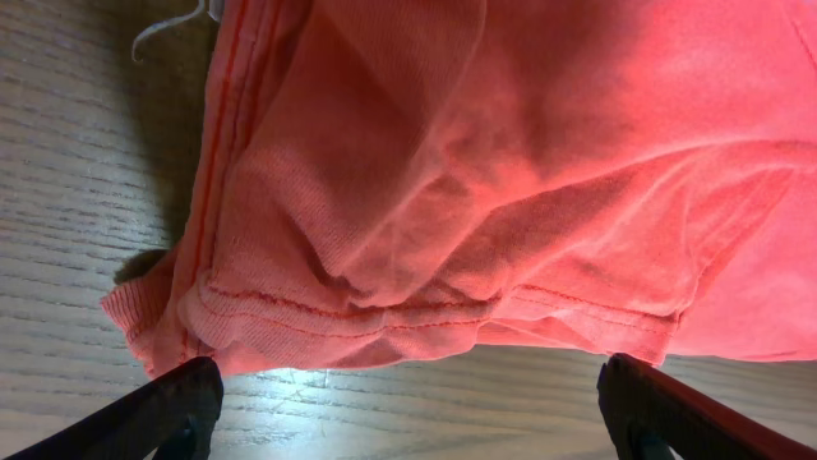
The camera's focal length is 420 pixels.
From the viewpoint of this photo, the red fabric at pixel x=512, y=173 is 12.3 centimetres away.
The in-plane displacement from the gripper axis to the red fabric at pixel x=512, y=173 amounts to 3.1 centimetres to the right and 3.4 centimetres up.
